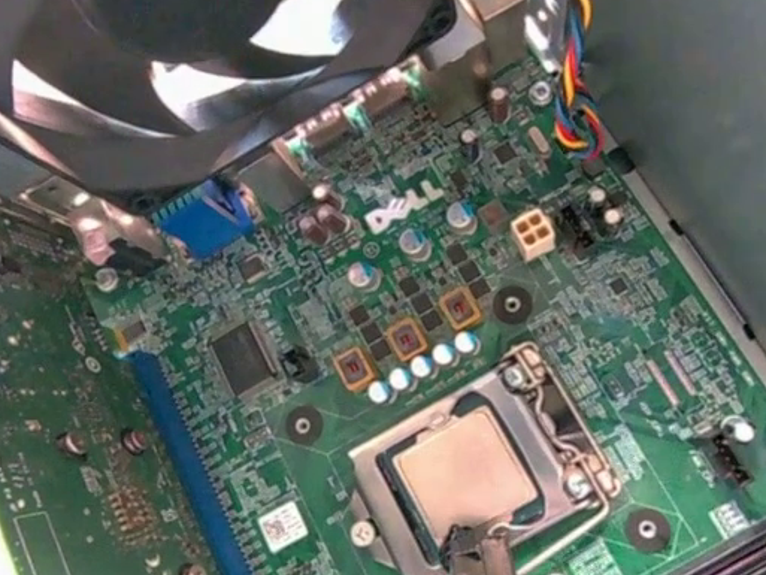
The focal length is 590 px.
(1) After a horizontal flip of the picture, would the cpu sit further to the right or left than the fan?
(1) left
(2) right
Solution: 1
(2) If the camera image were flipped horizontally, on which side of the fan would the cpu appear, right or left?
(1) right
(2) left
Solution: 2
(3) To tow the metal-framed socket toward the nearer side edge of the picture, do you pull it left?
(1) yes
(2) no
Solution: 2
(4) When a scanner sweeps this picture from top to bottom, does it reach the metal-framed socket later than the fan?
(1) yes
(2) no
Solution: 1
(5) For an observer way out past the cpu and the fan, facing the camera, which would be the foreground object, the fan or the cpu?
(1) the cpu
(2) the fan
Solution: 1
